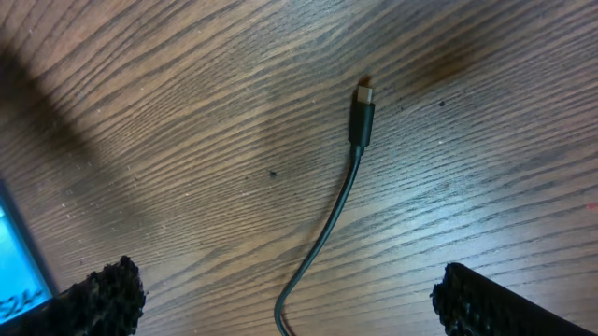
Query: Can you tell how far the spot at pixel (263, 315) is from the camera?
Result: Approximately 24cm.
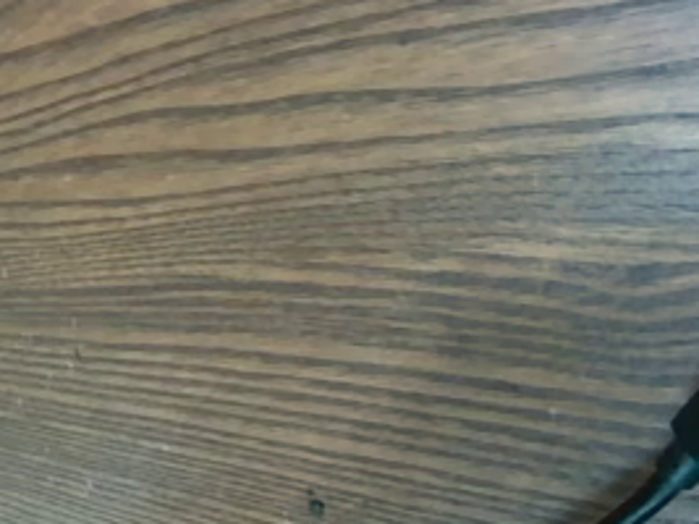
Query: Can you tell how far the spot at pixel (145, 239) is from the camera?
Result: Approximately 21cm.
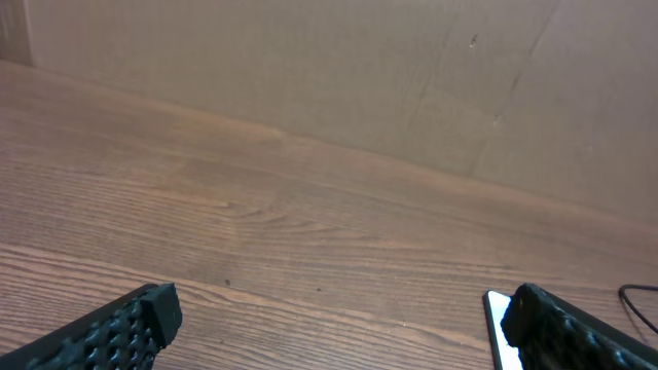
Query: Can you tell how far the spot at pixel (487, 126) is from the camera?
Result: Approximately 60cm.
